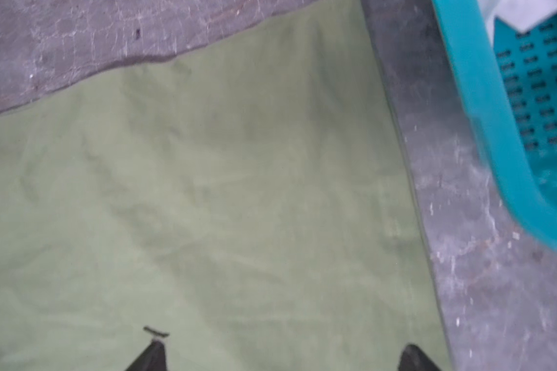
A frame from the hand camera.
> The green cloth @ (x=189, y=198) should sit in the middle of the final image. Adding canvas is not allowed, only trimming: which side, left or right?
right
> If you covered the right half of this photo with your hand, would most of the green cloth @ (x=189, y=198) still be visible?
yes
